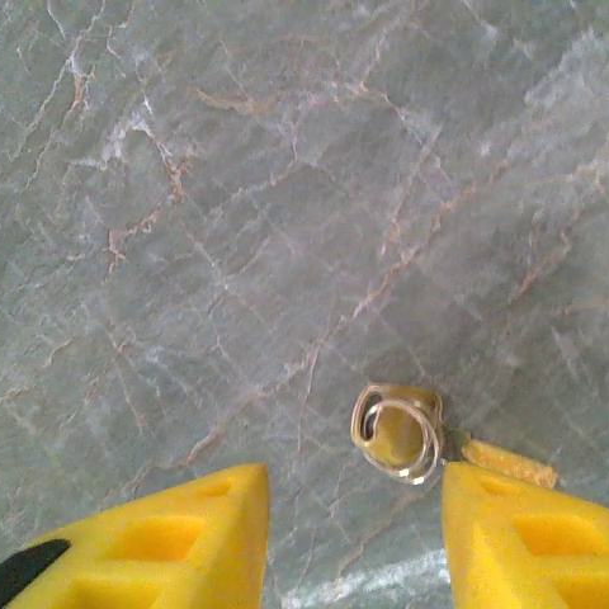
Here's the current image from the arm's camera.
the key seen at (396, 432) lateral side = right
